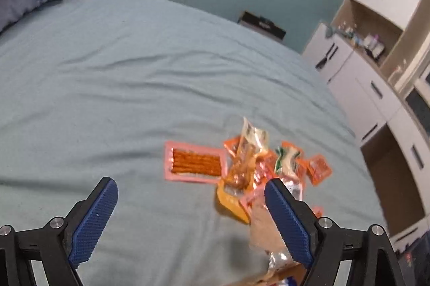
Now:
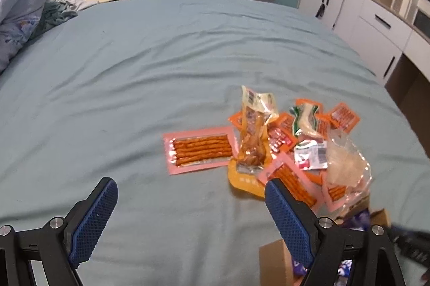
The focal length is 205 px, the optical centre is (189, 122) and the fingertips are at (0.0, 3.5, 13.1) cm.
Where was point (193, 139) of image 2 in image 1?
[191, 152]
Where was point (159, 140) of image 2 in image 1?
[161, 145]
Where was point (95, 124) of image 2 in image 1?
[102, 112]
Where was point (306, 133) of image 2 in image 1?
[286, 172]
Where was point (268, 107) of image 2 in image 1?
[260, 142]
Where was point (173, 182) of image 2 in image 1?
[167, 187]
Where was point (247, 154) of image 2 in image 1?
[235, 178]
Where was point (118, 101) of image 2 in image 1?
[128, 95]
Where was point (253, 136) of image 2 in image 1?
[243, 164]
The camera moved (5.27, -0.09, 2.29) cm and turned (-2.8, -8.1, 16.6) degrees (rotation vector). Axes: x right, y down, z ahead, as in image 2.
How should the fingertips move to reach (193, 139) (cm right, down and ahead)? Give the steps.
In image 1: (191, 152)
Lens distortion: small
With the camera's turn undone = (191, 152) rotated by (2.8, 8.1, -16.6) degrees = (227, 136)
Parallax in x = 227 − 193 = 34 px
Pixels from centre = 227 − 189 = 38 px
Depth = (focal length × move right − pixels from centre × move ahead) / parallax = (205 × 5.27 − 38 × 2.29) / 34 = (1080.35 − 87.02) / 34 = 993.33 / 34 = 29.2 cm
Right of the camera = (x − centre x) × depth / focal length = (193 − 189) × 29.2 / 205 = 0.6 cm
Down from the camera = (y − centre y) × depth / focal length = (139 − 122) × 29.2 / 205 = 2.4 cm
From the fingertips = (right, down, depth) − fingertips = (0.6, 2.4, 29.2) − (0.0, 3.5, 13.1) = (0.6, -1.1, 16.1) cm
If I closed now, would that point be between the fingertips? no
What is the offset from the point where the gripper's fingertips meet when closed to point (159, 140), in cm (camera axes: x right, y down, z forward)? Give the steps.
In image 1: (161, 145)
Lens distortion: small
With the camera's turn undone = (161, 145) rotated by (2.8, 8.1, -16.6) degrees = (196, 138)
Parallax in x = 196 − 159 = 37 px
Pixels from centre = 196 − 189 = 7 px
Depth = (focal length × move right − pixels from centre × move ahead) / parallax = (205 × 5.27 − 7 × 2.29) / 37 = (1080.35 − 16.03) / 37 = 1064.32 / 37 = 28.8 cm
Right of the camera = (x − centre x) × depth / focal length = (159 − 189) × 28.8 / 205 = -4.2 cm
Down from the camera = (y − centre y) × depth / focal length = (140 − 122) × 28.8 / 205 = 2.5 cm
From the fingertips = (right, down, depth) − fingertips = (-4.2, 2.5, 28.8) − (0.0, 3.5, 13.1) = (-4.2, -1.0, 15.7) cm
If I closed now, would that point be between the fingertips? no
